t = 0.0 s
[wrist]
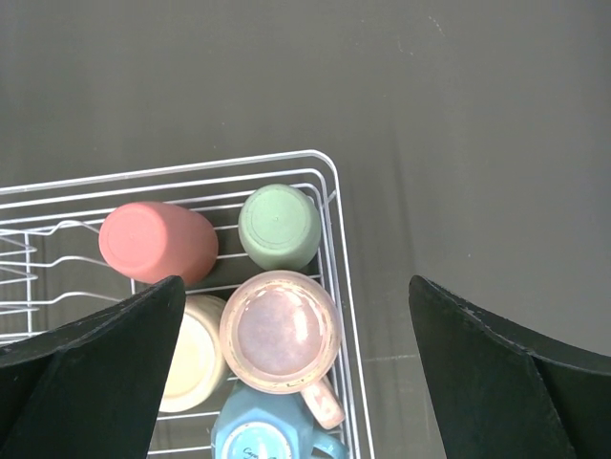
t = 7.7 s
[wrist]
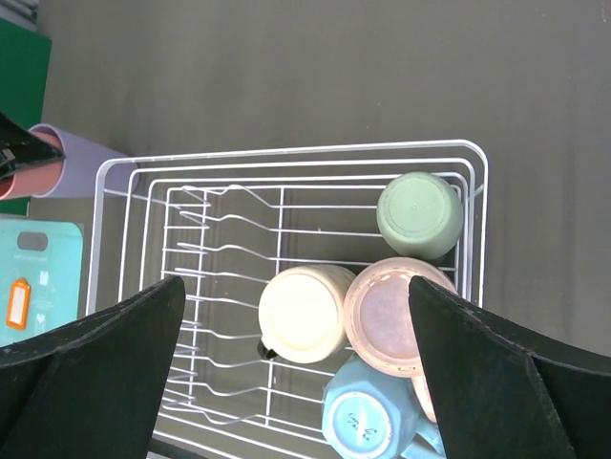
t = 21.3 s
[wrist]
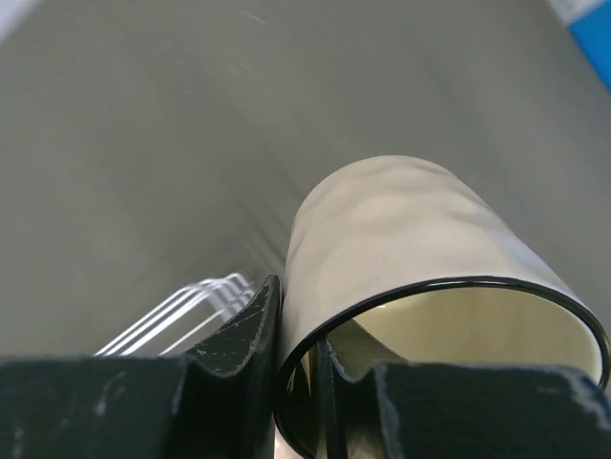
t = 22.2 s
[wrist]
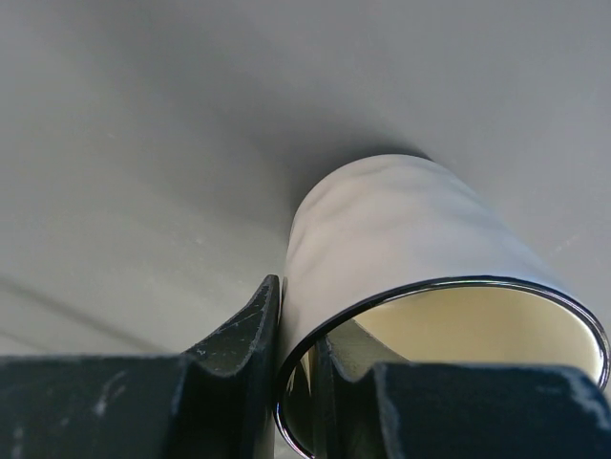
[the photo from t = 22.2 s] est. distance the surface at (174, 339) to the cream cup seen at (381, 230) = 14.6 centimeters.
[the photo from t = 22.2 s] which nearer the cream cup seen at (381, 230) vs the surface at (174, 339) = The cream cup seen at (381, 230).
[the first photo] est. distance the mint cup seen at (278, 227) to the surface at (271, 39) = 26.3 centimeters.
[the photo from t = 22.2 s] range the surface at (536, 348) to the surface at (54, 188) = 18.8 centimeters.
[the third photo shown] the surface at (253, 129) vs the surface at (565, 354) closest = The surface at (565, 354).
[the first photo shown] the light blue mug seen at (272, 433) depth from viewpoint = 25.1 centimeters.
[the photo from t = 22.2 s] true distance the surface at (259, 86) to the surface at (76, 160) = 7.9 centimeters.
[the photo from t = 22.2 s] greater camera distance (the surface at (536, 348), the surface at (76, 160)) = The surface at (76, 160).
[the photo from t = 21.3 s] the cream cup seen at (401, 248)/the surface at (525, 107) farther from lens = The surface at (525, 107).
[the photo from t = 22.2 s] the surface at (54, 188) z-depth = 15.2 centimeters.
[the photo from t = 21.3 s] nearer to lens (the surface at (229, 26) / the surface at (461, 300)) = The surface at (461, 300).
